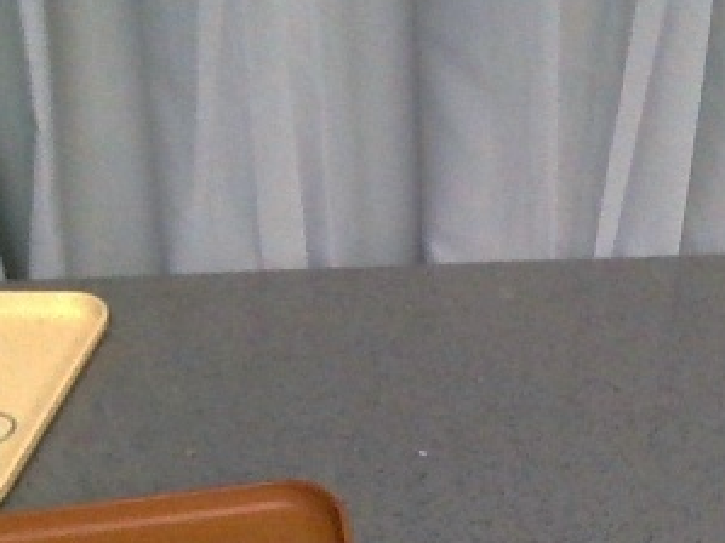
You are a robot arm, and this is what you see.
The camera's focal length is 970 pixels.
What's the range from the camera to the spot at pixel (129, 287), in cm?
I'd say 68.2 cm.
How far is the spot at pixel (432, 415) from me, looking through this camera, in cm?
It's about 53.2 cm away.
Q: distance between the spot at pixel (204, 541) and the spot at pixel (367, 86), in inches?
That's roughly 13.2 in.
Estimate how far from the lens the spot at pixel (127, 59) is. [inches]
25.5 in from the camera.
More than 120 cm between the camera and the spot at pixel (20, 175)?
No.
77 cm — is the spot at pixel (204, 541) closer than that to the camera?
Yes.
